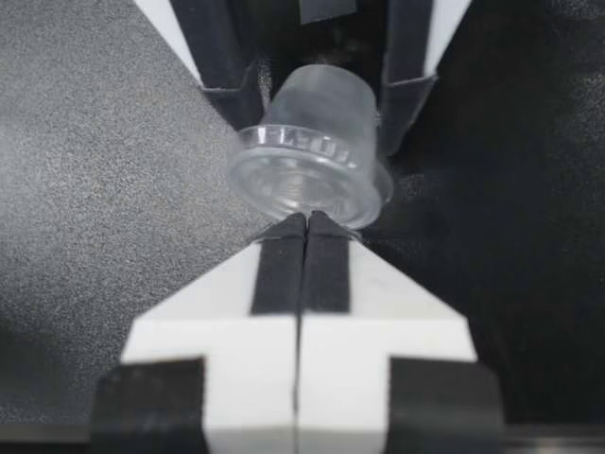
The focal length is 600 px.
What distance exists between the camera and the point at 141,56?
0.21 m

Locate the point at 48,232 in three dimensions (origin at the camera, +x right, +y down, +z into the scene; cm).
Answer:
(-9.0, -0.1, 21.5)

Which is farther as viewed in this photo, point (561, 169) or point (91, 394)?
point (91, 394)

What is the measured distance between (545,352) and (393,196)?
6.0cm

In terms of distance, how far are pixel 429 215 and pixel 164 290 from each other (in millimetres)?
89

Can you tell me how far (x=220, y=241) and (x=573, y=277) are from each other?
10.5cm

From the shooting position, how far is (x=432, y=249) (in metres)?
0.17

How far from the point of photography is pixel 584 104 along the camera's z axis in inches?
6.57

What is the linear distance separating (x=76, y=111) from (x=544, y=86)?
0.518 ft

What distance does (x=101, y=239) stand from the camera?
208 mm

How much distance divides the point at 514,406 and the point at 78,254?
14.9cm

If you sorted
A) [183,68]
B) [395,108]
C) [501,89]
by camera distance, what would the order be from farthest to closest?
[183,68], [501,89], [395,108]

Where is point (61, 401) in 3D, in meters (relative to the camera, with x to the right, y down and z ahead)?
(-0.081, 0.057, 0.205)

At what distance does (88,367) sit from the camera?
20.4 centimetres

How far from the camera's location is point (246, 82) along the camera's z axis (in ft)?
0.48

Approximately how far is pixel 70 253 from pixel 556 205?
159mm

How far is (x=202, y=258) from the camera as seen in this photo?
196 millimetres

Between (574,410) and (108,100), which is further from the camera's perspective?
(108,100)

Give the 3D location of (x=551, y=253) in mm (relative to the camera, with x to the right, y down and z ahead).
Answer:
(69, 5, 165)

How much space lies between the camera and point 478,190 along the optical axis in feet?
0.57

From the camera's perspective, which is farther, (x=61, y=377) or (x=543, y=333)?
(x=61, y=377)

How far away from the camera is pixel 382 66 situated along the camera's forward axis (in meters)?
0.19

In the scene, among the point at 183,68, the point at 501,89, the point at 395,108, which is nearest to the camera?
the point at 395,108
